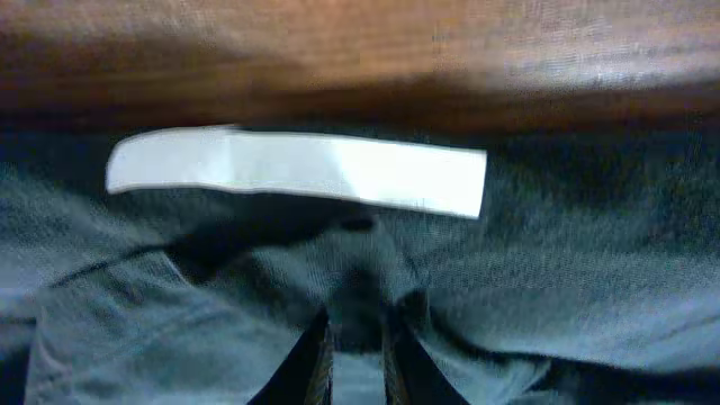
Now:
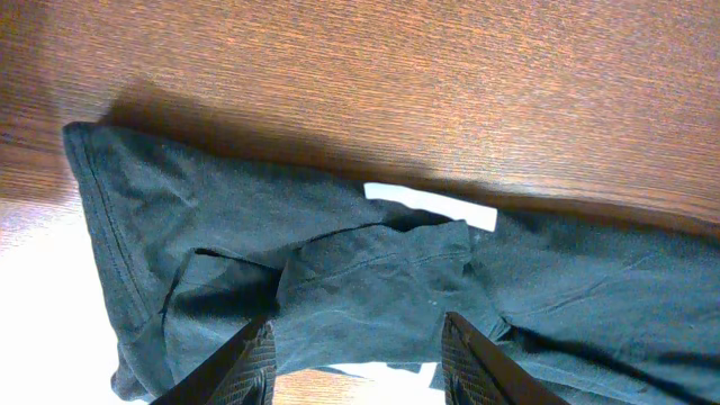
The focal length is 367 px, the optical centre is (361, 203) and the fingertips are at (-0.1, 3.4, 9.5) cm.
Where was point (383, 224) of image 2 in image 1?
[163, 249]
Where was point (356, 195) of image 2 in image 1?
[78, 189]
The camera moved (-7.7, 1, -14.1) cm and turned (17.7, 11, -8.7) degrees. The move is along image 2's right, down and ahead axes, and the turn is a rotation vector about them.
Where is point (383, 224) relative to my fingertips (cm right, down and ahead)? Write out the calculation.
Match in image 1: (163, 249)
Lens distortion: small
Without the rotation = (163, 249) rotated by (-17.7, -11, 8.7) degrees = (20, 344)
Parallax in x = 20 - 383 = -363 px
Pixels from centre = 20 - 361 = -341 px
Depth = (focal length × move right - pixels from centre × move ahead) / parallax = (367 × (-7.7) - (-341) × (-14.1)) / (-363) = (-2825.9 - 4808.1) / (-363) = -7634 / (-363) = 21.0 cm
Right of the camera = (x - centre x) × depth / focal length = (383 - 361) × 21.0 / 367 = 1.3 cm
Down from the camera = (y - centre y) × depth / focal length = (224 - 203) × 21.0 / 367 = 1.2 cm
From the fingertips = (right, down, depth) - fingertips = (1.3, 1.2, 21.0) - (-0.1, 3.4, 9.5) = (1.4, -2.2, 11.5) cm
Between the fingers? no
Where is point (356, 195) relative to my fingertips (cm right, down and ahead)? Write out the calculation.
Match in image 1: (78, 189)
Lens distortion: small
Without the rotation = (78, 189) rotated by (-17.7, -11, 8.7) degrees = (-66, 254)
Parallax in x = -66 - 356 = -422 px
Pixels from centre = -66 - 361 = -427 px
Depth = (focal length × move right - pixels from centre × move ahead) / parallax = (367 × (-7.7) - (-427) × (-14.1)) / (-422) = (-2825.9 - 6020.7) / (-422) = -8846.6 / (-422) = 21.0 cm
Right of the camera = (x - centre x) × depth / focal length = (356 - 361) × 21.0 / 367 = -0.3 cm
Down from the camera = (y - centre y) × depth / focal length = (195 - 203) × 21.0 / 367 = -0.5 cm
From the fingertips = (right, down, depth) - fingertips = (-0.3, -0.5, 21.0) - (-0.1, 3.4, 9.5) = (-0.2, -3.9, 11.5) cm
Between the fingers? no
